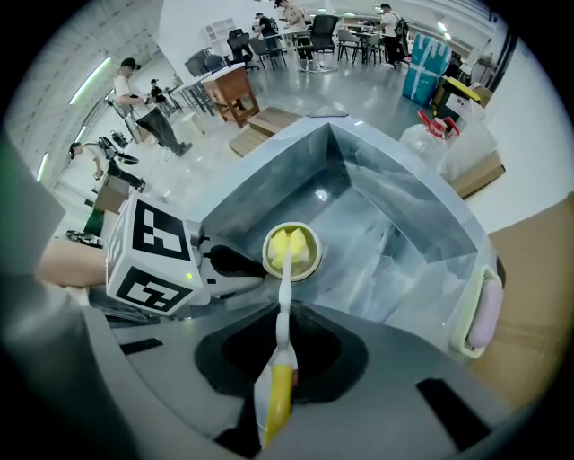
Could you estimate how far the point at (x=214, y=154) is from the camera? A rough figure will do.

150 centimeters

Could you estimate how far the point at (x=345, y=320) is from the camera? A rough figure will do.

7 centimeters

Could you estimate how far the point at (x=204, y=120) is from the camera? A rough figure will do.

189 centimeters

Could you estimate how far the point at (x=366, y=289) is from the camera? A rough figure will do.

23 centimeters

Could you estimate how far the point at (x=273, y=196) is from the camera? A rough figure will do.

27 centimeters

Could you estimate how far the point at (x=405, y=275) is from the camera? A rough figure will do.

22 centimeters

